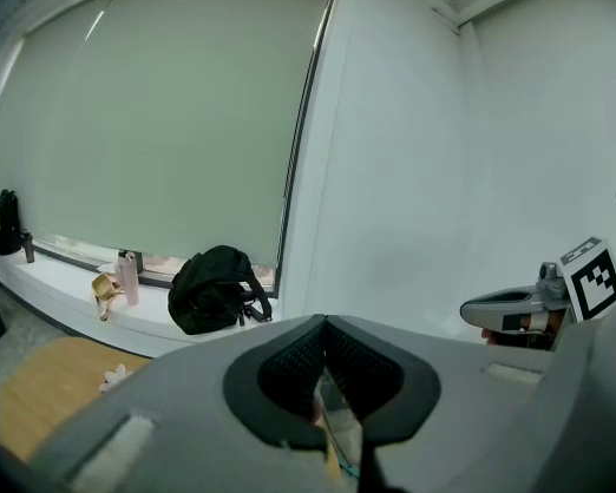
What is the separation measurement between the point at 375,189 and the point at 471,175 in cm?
76.6

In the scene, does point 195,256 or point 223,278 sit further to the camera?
point 195,256

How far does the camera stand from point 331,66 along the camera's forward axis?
53.0 cm

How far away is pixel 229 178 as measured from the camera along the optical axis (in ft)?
2.57

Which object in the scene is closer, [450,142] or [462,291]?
[450,142]

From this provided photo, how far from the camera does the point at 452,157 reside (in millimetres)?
763

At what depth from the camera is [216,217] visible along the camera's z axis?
819 millimetres

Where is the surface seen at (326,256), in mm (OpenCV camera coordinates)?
(78, 43, 757)

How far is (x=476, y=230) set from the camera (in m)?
0.79

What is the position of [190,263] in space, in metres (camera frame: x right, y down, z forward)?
(-0.490, 0.078, 0.682)

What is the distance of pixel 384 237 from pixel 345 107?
1.985 ft

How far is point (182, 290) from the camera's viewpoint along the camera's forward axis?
0.60m

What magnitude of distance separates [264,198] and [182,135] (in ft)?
1.70

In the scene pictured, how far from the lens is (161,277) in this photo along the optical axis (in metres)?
0.92

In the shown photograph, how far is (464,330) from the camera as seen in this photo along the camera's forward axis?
2.663 ft

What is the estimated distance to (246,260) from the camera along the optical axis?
74.6 cm

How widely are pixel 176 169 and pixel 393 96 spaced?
1.09 m

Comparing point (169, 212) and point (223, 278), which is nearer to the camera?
point (223, 278)

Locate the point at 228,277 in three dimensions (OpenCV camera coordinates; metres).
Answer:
(-0.309, 0.124, 0.668)

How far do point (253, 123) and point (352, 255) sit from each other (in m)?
0.79

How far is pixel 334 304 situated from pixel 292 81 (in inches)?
45.29
